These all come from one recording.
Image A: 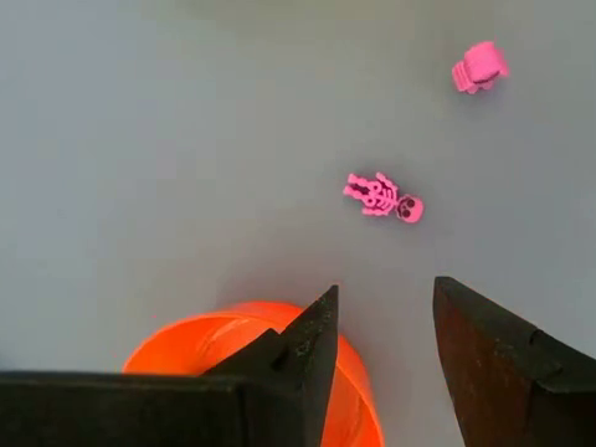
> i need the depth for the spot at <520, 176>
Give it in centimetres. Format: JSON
{"estimate_cm": 16.2}
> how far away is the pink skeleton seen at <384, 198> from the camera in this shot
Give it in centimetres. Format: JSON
{"estimate_cm": 16.8}
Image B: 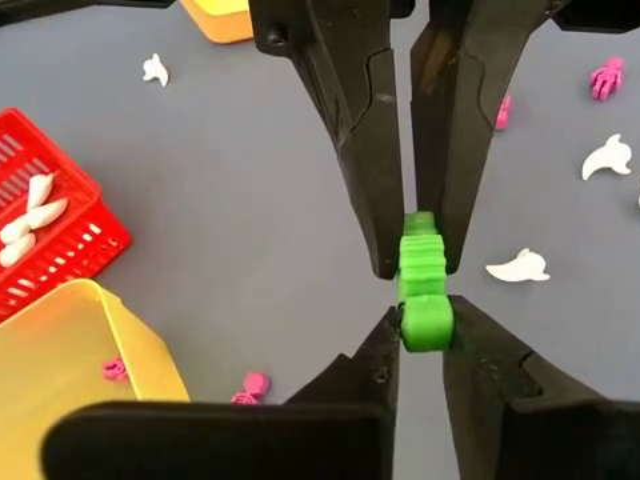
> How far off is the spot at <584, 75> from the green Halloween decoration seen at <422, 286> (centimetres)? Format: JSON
{"estimate_cm": 30.2}
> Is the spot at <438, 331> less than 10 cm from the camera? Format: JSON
{"estimate": true}
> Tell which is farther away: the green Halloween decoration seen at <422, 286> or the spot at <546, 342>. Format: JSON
{"estimate": "spot at <546, 342>"}
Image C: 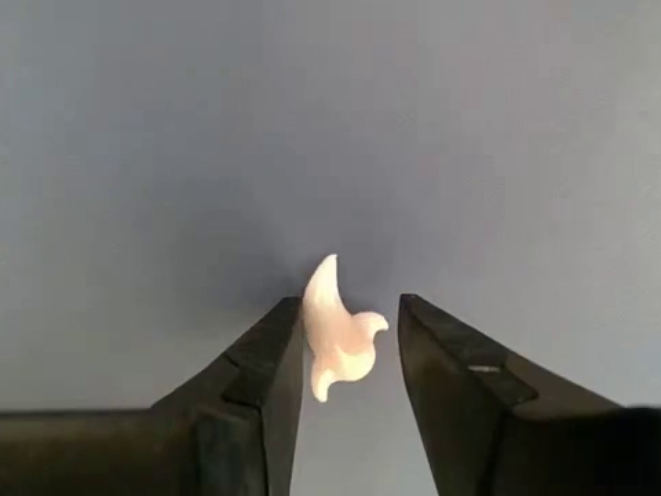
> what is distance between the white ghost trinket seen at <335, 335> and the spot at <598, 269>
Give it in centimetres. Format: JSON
{"estimate_cm": 8.4}
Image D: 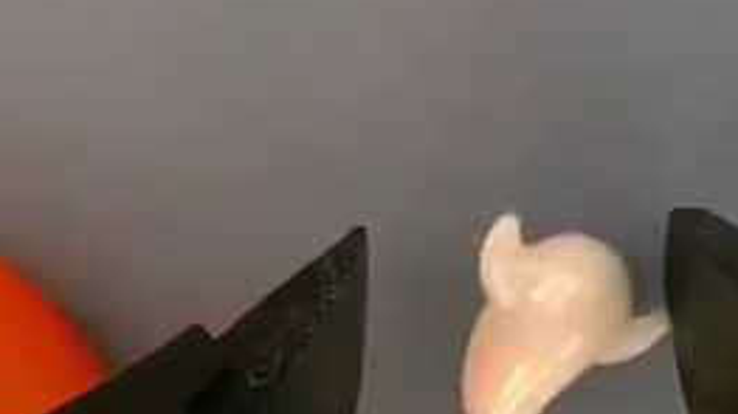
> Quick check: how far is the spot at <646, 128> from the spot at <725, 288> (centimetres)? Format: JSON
{"estimate_cm": 3.3}
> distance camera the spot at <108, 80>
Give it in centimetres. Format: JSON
{"estimate_cm": 12.2}
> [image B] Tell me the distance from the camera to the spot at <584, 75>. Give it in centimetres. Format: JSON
{"estimate_cm": 30.4}
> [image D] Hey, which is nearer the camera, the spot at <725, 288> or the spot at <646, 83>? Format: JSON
{"estimate": "spot at <725, 288>"}
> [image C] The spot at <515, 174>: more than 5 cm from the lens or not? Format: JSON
{"estimate": true}
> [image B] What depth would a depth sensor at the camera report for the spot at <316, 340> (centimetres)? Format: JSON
{"estimate_cm": 25.4}
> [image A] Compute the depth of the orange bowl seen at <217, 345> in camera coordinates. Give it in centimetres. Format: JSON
{"estimate_cm": 20.1}
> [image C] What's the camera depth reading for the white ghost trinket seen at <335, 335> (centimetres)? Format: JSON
{"estimate_cm": 11.1}
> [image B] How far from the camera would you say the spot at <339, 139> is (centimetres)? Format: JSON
{"estimate_cm": 10.9}
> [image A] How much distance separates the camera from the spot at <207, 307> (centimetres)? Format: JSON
{"estimate_cm": 20.7}
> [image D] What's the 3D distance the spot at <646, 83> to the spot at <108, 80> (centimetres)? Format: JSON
{"estimate_cm": 7.0}
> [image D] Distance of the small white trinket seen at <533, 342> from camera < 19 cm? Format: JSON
{"estimate": true}
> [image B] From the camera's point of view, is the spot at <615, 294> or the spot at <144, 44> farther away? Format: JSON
{"estimate": "spot at <144, 44>"}
